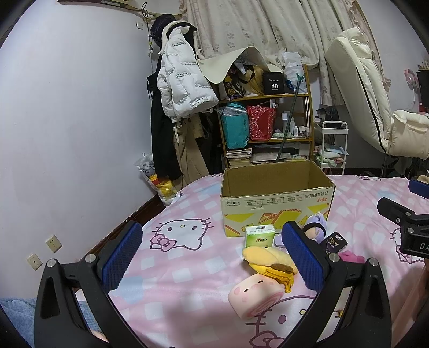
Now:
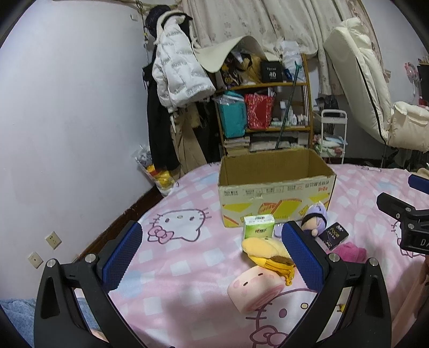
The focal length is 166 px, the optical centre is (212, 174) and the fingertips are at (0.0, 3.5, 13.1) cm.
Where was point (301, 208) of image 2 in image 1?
[301, 218]
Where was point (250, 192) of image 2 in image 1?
[251, 202]
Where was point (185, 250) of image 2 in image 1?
[187, 258]
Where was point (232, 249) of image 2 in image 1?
[233, 257]
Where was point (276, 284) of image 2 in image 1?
[275, 291]
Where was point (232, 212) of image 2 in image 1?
[234, 222]
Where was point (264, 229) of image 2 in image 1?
[265, 238]
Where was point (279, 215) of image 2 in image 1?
[279, 225]
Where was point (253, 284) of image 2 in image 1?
[253, 291]
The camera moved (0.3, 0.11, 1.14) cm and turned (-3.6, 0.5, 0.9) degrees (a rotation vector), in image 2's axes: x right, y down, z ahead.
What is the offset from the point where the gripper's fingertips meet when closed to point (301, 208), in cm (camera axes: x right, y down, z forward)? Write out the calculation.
In image 1: (301, 218)
Lens distortion: too large to triangulate
Depth by eye ≈ 30.7 cm
Right of the camera ≈ 18.8 cm
Down from the camera ≈ 7.1 cm
Offset = (right, down, depth) - fingertips = (18.8, 7.1, 30.7) - (0.0, 3.5, 13.1) = (18.8, 3.6, 17.6) cm
Between the fingers? no
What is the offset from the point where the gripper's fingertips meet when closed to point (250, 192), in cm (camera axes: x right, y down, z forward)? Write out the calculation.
In image 1: (251, 202)
Lens distortion: small
With the camera's turn undone = (251, 202) rotated by (3.6, -0.5, -0.9) degrees = (250, 191)
Parallax in y = 191 - 192 = -1 px, too small to triangulate
Depth by eye ≈ 29.7 cm
Right of the camera ≈ 7.0 cm
Down from the camera ≈ 3.2 cm
Offset = (right, down, depth) - fingertips = (7.0, 3.2, 29.7) - (0.0, 3.5, 13.1) = (7.0, -0.3, 16.6) cm
Between the fingers? no
